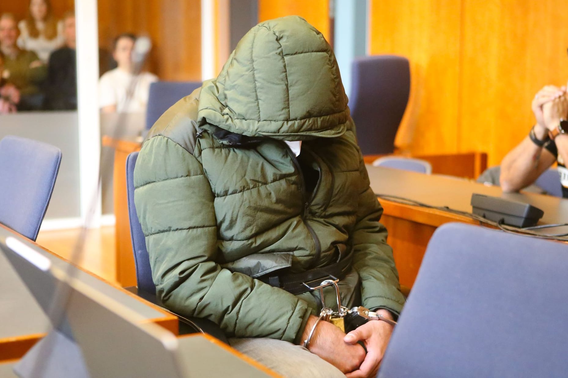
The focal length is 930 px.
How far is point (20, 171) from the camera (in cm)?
213.1
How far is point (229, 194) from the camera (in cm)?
185.0
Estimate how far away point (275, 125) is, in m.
1.82
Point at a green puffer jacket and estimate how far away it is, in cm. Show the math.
Pixel: (261, 189)
Edge pixels: (256, 336), (268, 21)
Apparent size = sqrt((268 - 256)^2 + (336 - 21)^2) = 315 px
Actual size: about 63.0 cm
Depth = focal length * actual size / apparent size = 930 * 63.0 / 315 = 186.0 cm
